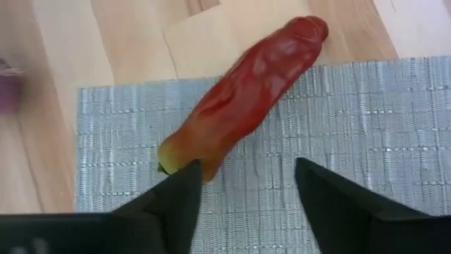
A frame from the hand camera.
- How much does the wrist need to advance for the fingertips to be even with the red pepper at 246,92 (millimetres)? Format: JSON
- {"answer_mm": 19}
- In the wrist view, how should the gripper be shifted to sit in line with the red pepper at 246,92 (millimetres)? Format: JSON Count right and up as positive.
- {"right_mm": -1, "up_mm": 33}
